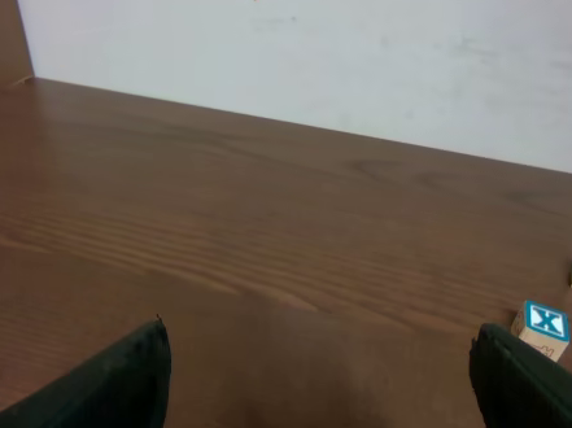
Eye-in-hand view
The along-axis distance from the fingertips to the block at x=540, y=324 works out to 6 in.
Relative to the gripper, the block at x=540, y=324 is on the right.
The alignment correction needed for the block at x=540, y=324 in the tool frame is 6 in right and 5 in down.
